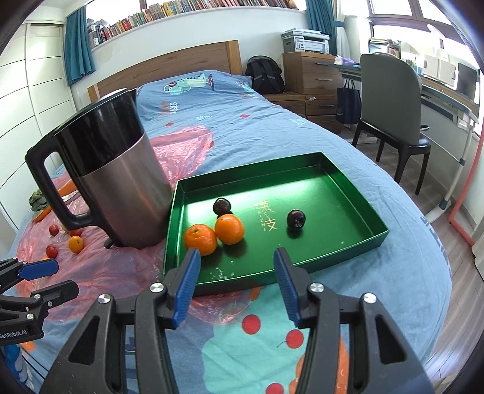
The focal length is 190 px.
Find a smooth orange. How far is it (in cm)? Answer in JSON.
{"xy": [200, 237], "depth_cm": 23.2}
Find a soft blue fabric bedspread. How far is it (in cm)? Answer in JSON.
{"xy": [207, 361], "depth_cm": 13.9}
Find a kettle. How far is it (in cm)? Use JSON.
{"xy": [105, 149], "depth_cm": 17.9}
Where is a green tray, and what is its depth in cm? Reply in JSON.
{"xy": [343, 227], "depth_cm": 24.4}
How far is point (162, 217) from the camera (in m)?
0.283
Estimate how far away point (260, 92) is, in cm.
146.9
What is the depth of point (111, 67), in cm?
115.4
